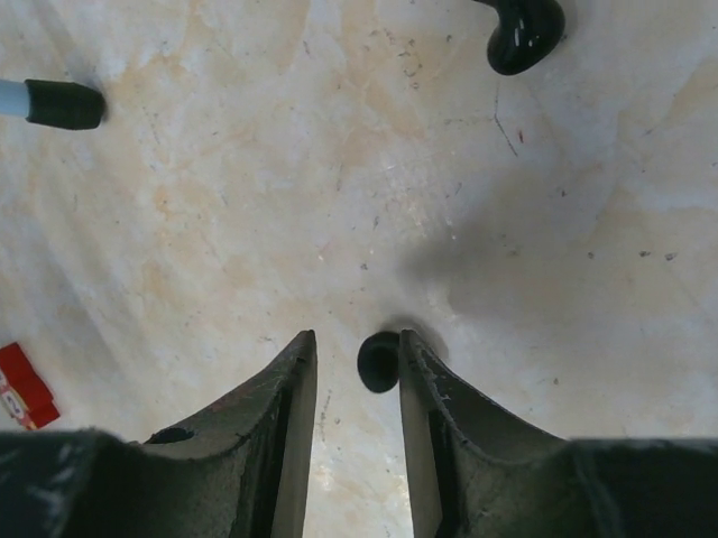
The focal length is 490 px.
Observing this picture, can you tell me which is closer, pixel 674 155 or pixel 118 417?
pixel 674 155

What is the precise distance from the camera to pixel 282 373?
4.10 inches

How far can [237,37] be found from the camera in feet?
0.53

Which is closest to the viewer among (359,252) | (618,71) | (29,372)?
(618,71)

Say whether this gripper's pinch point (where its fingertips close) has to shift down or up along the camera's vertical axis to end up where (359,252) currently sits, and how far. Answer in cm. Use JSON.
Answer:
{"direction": "up", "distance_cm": 2.7}

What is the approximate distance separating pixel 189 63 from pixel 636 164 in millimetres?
152

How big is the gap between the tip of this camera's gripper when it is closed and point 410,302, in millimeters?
26

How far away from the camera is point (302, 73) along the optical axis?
15.4cm

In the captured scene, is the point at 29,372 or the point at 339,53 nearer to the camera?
the point at 339,53

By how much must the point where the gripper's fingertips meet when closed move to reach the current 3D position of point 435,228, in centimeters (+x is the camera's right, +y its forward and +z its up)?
(2.4, 0.0, 3.4)

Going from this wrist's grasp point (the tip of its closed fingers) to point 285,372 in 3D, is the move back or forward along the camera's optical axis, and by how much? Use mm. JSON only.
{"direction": "back", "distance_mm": 44}

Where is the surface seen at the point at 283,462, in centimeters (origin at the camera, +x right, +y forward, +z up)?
(-1.3, 8.4, -3.4)

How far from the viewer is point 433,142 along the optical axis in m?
0.14

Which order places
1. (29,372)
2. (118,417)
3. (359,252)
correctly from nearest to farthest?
(359,252), (118,417), (29,372)

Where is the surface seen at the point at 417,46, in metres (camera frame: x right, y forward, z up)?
(0.016, 0.131, 0.060)

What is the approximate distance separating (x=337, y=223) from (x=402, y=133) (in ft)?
0.13

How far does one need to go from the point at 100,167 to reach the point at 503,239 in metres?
0.19

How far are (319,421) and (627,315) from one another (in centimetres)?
13.9

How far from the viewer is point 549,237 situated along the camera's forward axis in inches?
5.17

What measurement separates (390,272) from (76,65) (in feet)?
0.55

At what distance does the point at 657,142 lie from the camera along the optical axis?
0.11 meters

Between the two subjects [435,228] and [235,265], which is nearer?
[435,228]

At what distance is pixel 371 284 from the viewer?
0.17 metres

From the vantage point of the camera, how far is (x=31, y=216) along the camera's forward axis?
289mm

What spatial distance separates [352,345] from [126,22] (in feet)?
0.50

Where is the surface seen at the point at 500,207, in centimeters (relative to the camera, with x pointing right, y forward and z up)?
(4.0, 13.5, 1.7)

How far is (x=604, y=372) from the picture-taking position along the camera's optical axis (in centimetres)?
13.7
